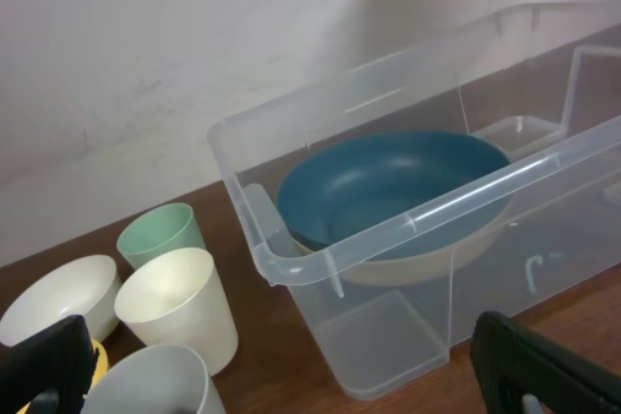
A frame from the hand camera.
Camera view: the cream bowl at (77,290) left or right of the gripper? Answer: Should be left.
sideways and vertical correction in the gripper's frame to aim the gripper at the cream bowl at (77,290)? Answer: The gripper should go 233 millimeters left and 218 millimeters down.
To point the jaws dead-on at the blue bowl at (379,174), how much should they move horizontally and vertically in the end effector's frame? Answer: To line the gripper up with the blue bowl at (379,174) in its own frame, it should move 99 millimeters right and 97 millimeters down.
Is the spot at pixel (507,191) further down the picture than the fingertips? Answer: No.
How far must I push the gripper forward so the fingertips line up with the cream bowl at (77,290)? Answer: Something like 277 millimeters.
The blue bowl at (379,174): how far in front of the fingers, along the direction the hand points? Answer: Still 324 millimeters.
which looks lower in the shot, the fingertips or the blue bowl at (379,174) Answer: The fingertips are lower in the shot.
